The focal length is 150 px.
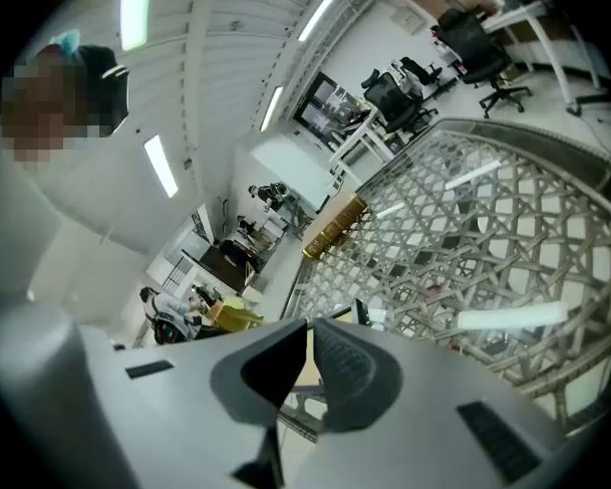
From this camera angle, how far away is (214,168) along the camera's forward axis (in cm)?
322.0

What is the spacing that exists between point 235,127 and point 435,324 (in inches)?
163.45

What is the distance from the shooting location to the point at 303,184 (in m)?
3.788

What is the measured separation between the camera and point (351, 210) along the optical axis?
362mm

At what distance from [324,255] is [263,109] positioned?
4.250 meters

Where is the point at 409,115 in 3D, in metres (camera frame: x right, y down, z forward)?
(1.186, -1.481, 1.218)

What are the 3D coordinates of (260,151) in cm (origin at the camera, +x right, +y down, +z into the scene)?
(-115.6, -237.0, 345.0)

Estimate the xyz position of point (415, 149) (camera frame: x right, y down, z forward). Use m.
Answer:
(0.307, -0.268, 0.327)

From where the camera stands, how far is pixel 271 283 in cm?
339.0

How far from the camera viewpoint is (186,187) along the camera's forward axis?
107.86 inches

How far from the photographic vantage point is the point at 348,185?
10.701 ft

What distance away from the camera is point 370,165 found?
111.44 inches

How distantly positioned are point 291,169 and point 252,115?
1.670m

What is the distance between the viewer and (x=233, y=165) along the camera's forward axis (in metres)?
3.791

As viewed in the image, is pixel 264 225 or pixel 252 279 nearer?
pixel 252 279

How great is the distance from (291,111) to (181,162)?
3.589 m

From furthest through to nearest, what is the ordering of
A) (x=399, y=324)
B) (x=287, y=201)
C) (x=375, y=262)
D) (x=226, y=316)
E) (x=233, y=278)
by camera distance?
1. (x=233, y=278)
2. (x=287, y=201)
3. (x=226, y=316)
4. (x=375, y=262)
5. (x=399, y=324)

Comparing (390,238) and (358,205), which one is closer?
(390,238)

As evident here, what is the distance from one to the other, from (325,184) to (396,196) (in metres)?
4.192

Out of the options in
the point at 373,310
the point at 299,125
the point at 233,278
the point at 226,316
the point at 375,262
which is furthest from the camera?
the point at 233,278

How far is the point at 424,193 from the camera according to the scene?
0.734ft

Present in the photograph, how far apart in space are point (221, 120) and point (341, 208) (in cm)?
341.5

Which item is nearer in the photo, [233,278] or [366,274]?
[366,274]
